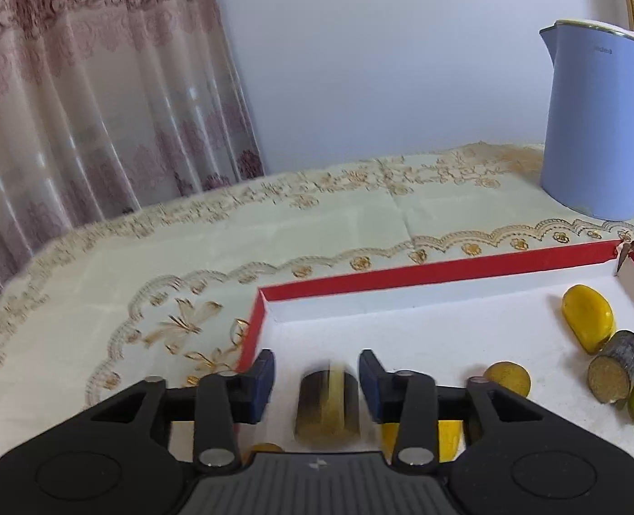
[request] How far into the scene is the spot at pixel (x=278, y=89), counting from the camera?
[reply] 1.08 meters
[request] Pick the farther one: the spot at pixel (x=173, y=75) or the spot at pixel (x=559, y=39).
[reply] the spot at pixel (x=173, y=75)
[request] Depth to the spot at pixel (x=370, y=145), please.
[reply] 1.11 meters
